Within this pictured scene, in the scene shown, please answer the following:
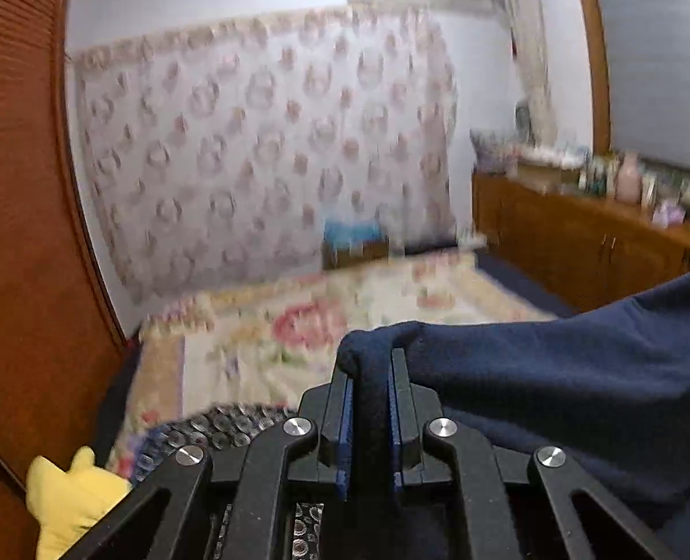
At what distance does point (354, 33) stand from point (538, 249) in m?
1.589

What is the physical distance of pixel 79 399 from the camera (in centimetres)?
69.2

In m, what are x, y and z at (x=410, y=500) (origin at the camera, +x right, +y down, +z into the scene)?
(0.013, 0.047, 0.064)

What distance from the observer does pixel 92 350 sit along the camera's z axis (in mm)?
835

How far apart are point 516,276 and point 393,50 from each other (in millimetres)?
1455

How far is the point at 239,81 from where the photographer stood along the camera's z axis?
161.0 cm

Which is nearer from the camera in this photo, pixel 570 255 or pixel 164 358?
pixel 164 358

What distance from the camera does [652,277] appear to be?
1.027 m

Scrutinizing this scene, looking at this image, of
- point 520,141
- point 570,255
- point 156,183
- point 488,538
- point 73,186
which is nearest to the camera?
point 488,538

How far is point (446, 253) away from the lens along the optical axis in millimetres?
1486

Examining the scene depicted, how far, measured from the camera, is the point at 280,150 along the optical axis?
1.811 m

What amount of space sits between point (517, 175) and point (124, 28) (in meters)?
2.407

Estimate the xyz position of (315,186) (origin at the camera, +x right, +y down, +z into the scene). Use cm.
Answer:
(-16.8, -52.0, 192.6)

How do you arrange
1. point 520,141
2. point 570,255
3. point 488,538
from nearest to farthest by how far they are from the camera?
point 488,538 < point 570,255 < point 520,141

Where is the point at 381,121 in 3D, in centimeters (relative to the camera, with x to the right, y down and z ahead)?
(19.5, -90.2, 186.5)

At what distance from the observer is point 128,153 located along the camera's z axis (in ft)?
5.230

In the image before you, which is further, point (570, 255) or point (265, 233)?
point (265, 233)

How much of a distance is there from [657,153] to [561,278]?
34.85 inches

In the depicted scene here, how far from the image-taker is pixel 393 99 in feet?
6.005

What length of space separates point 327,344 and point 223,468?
3.083ft

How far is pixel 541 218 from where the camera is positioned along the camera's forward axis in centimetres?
164.0

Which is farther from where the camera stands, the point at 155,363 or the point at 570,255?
the point at 570,255

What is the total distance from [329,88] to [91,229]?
159.2cm
